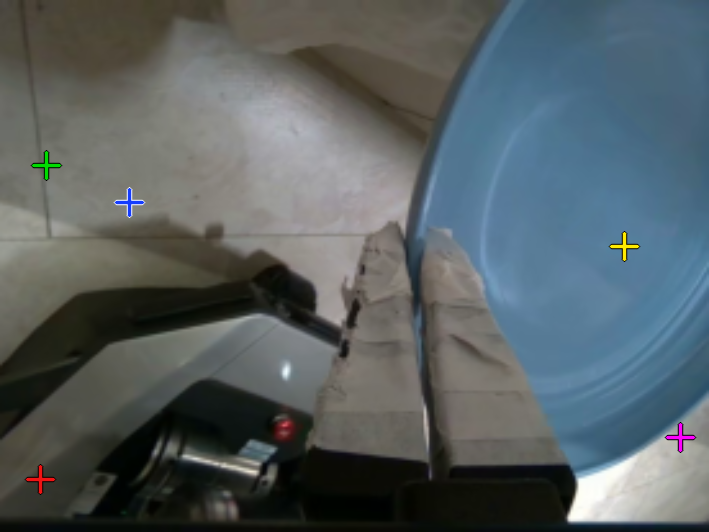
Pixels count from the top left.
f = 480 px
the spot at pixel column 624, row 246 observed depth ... 7.5 inches
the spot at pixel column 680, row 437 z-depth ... 63.6 inches
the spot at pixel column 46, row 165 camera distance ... 22.4 inches
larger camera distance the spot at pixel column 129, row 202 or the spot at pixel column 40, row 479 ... the spot at pixel column 129, row 202
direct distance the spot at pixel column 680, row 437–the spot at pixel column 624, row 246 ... 73.4 inches
